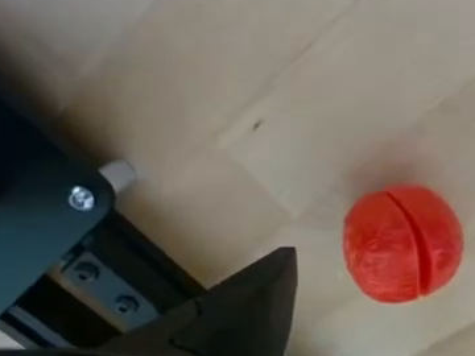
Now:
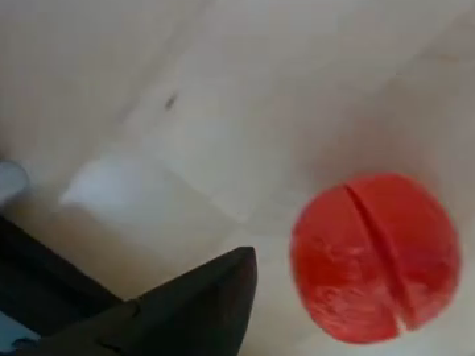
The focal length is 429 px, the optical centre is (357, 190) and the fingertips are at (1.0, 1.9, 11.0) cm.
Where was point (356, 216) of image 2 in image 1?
[396, 212]
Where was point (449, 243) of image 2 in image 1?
[455, 234]
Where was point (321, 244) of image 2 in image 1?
[371, 228]
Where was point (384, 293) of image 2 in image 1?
[413, 263]
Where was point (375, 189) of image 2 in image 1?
[406, 195]
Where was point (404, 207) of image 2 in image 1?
[427, 208]
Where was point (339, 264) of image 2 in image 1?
[383, 242]
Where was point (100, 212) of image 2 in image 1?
[188, 204]
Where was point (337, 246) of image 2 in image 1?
[382, 230]
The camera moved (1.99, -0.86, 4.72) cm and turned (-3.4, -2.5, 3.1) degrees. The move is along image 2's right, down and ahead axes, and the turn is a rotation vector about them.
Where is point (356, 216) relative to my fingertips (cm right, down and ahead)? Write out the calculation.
Match in image 1: (396, 212)
Lens distortion: small
Without the rotation = (396, 212) rotated by (3.4, 2.5, -3.1) degrees = (415, 184)
Disparity in x = 415 − 356 = 59 px
Pixels from centre = 415 − 357 = 58 px
Depth = (focal length × move right − pixels from centre × move ahead) ÷ disparity = (429 × 1.99 − 58 × 4.72) ÷ 59 = (853.71 − 273.76) ÷ 59 = 579.95 ÷ 59 = 9.8 cm
Right of the camera = (x − centre x) × depth ÷ focal length = (356 − 357) × 9.8 ÷ 429 = 0.0 cm
Down from the camera = (y − centre y) × depth ÷ focal length = (216 − 190) × 9.8 ÷ 429 = 0.6 cm
From the fingertips = (right, down, depth) − fingertips = (0.0, 0.6, 9.8) − (1.0, 1.9, 11.0) = (-1.0, -1.3, -1.2) cm
If I closed now, would that point be between the fingertips? maybe
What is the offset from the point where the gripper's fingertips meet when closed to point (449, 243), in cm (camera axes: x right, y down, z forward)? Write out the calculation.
Match in image 1: (455, 234)
Lens distortion: small
Without the rotation = (455, 234) rotated by (3.4, 2.5, -3.1) degrees = (476, 203)
Disparity in y = 203 − 243 = -40 px
Pixels from centre = 203 − 190 = 13 px
Depth = (focal length × move down − pixels from centre × move ahead) ÷ disparity = (429 × (-0.86) − 13 × 4.72) ÷ (-40) = (-368.94 − 61.36) ÷ (-40) = -430.3 ÷ (-40) = 10.8 cm
Right of the camera = (x − centre x) × depth ÷ focal length = (449 − 357) × 10.8 ÷ 429 = 2.3 cm
Down from the camera = (y − centre y) × depth ÷ focal length = (243 − 190) × 10.8 ÷ 429 = 1.3 cm
From the fingertips = (right, down, depth) − fingertips = (2.3, 1.3, 10.8) − (1.0, 1.9, 11.0) = (1.3, -0.6, -0.2) cm
If I closed now, would that point be between the fingertips? yes
